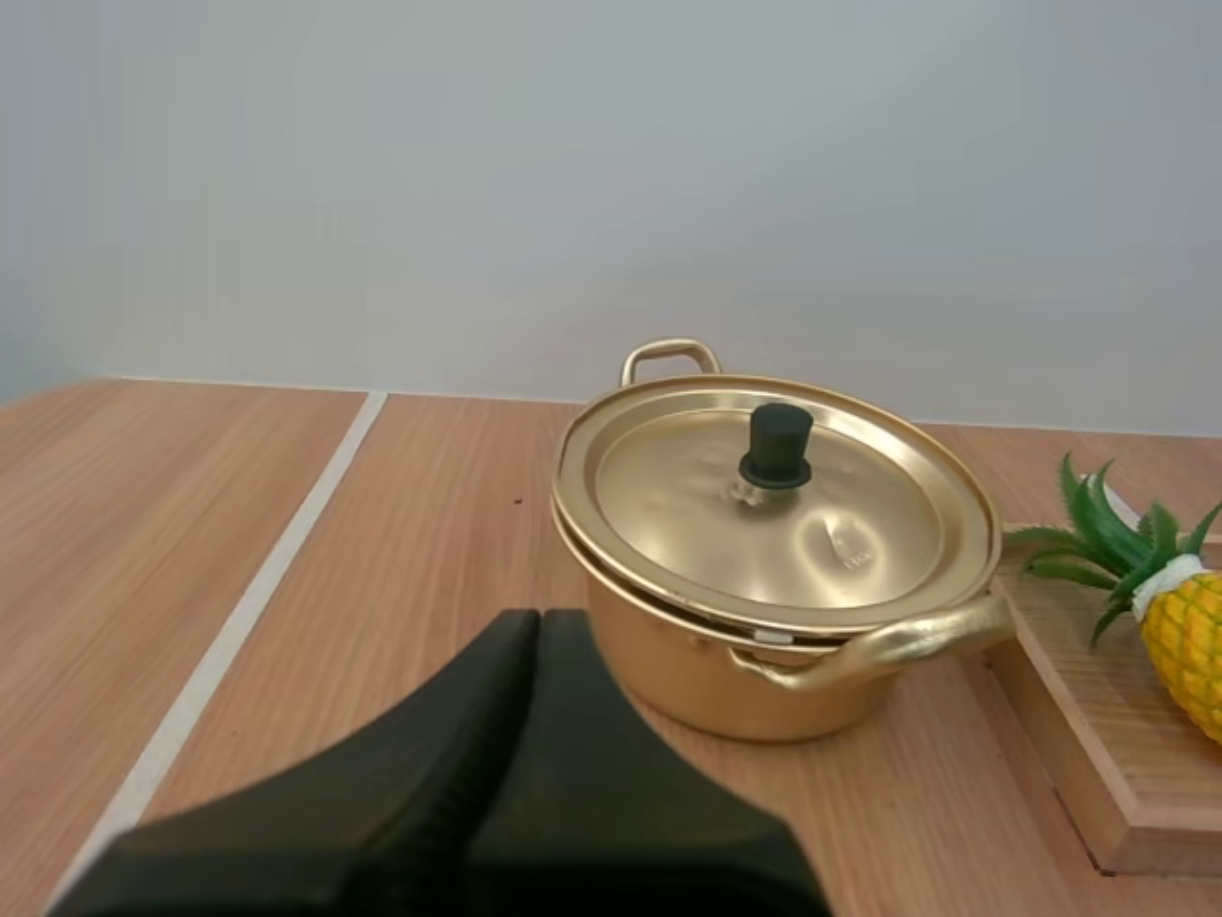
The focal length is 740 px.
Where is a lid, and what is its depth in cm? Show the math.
Pixel: (774, 505)
Edges: (567, 431), (983, 582)
Apparent size = √((983 − 567)² + (582 − 431)²) = 443 px
Real size ≈ 16.4 cm
Depth = focal length × real size ÷ apparent size = 740 × 16.4 ÷ 443 = 27.4 cm
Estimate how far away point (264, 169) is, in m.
0.42
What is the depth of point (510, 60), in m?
0.39
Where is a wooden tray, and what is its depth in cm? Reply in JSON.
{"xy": [1135, 772], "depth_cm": 25.8}
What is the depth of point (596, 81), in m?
0.40
